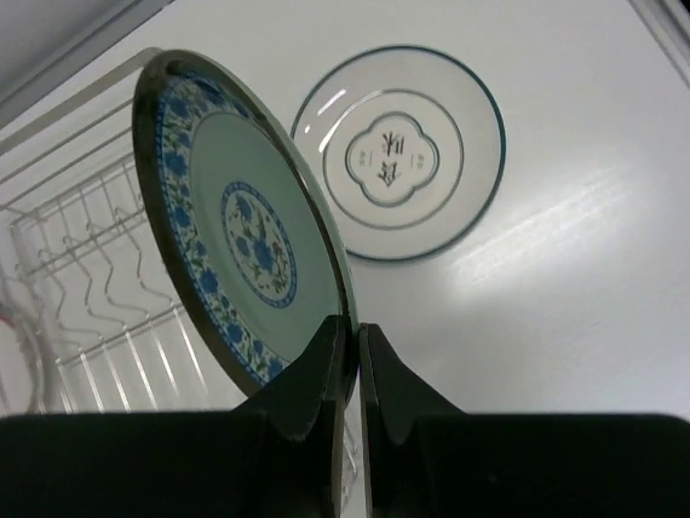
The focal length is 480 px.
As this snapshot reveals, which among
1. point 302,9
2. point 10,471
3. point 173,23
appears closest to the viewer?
point 10,471

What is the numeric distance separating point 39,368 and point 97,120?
292 mm

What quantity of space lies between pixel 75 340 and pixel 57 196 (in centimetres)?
16.8

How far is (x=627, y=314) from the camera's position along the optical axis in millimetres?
387

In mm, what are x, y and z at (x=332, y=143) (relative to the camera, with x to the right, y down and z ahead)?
(-12, -114, 472)

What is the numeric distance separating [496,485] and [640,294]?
1.398 feet

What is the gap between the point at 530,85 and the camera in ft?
1.39

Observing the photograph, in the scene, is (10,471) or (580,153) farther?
(580,153)

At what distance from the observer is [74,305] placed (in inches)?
21.39

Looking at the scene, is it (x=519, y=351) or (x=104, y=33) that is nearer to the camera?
(x=519, y=351)

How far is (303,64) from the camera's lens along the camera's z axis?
19.22 inches

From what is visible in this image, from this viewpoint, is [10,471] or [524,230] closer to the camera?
[10,471]

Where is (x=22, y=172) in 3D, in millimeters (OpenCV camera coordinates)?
(-390, -105, 582)

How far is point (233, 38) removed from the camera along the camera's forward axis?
514 mm

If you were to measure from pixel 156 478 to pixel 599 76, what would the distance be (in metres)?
0.48

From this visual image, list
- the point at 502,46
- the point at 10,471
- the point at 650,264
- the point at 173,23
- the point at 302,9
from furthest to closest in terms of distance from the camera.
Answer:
the point at 173,23 → the point at 302,9 → the point at 502,46 → the point at 650,264 → the point at 10,471

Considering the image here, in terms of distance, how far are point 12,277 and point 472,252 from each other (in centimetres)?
53.0

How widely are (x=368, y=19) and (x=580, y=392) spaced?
0.40 metres

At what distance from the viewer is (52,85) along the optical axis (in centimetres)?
58.3

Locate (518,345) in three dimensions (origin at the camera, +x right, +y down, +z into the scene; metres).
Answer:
(0.151, 0.075, 0.409)

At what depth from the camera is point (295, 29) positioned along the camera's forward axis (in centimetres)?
49.4

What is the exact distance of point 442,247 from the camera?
1.416 ft

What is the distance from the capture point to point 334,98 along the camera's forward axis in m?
0.47
